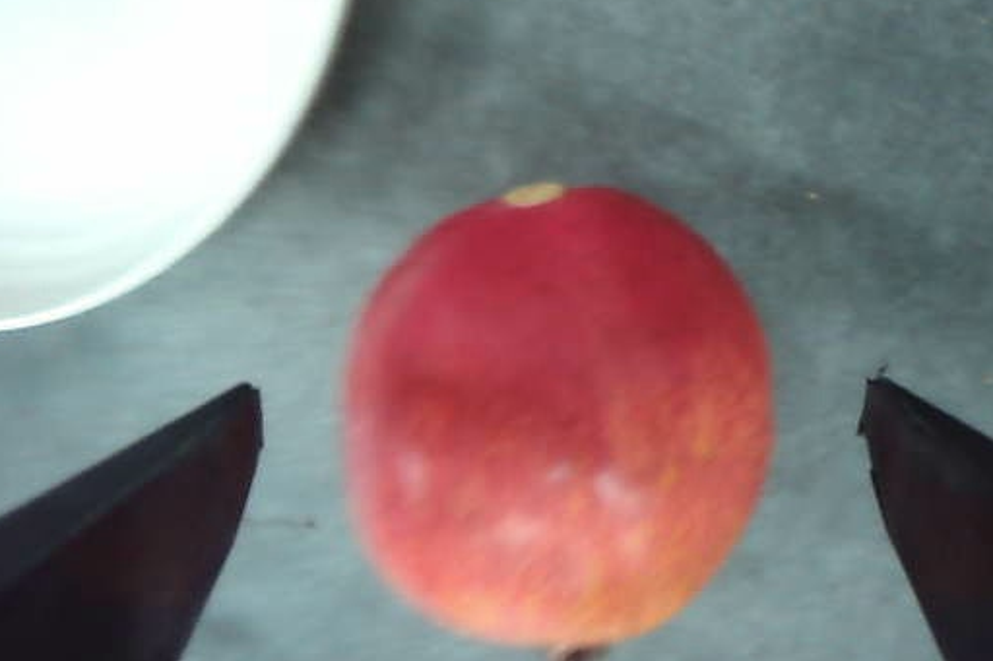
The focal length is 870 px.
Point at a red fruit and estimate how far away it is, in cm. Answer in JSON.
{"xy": [557, 396], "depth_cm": 12.6}
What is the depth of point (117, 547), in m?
0.085
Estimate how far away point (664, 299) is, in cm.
13.8
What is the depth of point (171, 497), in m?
0.094
